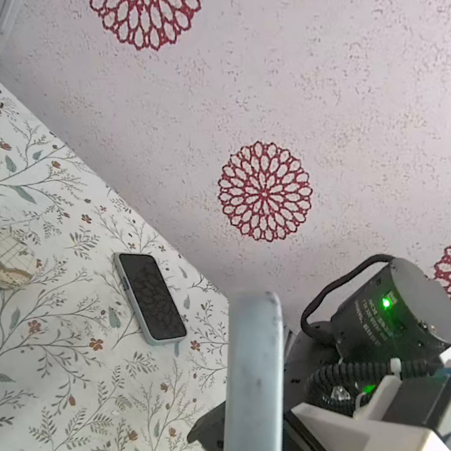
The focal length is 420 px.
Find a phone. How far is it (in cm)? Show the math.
Position in the image: (144, 285)
Edge pixels: (131, 253), (169, 342)
Apparent size = √((169 − 131)² + (342 − 253)²) = 97 px
Actual size ≈ 14.3 cm
Distance = focal length × actual size ÷ apparent size = 420 × 14.3 ÷ 97 = 61.9 cm
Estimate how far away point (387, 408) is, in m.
0.178
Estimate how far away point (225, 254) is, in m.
0.818
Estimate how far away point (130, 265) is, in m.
0.629
